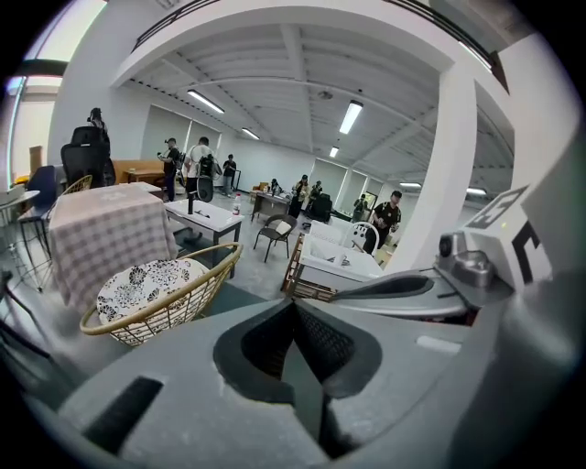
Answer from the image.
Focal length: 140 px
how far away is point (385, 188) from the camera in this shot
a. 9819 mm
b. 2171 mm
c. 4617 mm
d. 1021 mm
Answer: c
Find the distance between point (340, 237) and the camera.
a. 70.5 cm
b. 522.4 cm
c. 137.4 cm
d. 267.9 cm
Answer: c
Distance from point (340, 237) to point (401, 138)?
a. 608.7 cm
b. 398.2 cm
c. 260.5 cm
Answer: c
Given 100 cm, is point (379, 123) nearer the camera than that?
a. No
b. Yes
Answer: a
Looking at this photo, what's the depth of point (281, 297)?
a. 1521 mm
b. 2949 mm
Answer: a
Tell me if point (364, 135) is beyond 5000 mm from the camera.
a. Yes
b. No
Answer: b
